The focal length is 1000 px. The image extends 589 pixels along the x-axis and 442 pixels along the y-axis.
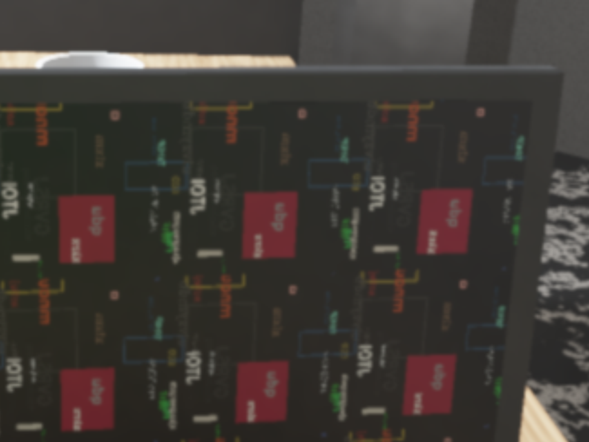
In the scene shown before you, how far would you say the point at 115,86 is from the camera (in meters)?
0.270

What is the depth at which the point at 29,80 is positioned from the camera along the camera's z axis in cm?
26.4

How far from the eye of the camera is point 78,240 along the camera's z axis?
0.279m

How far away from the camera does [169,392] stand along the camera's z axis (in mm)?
300

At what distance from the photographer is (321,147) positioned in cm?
29.0

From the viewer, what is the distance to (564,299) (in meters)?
2.762

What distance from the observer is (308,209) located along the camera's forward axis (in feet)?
0.965

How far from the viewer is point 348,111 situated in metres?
0.289

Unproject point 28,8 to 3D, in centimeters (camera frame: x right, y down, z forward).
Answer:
(-33.0, -26.5, 120.5)

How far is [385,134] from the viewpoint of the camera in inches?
11.55
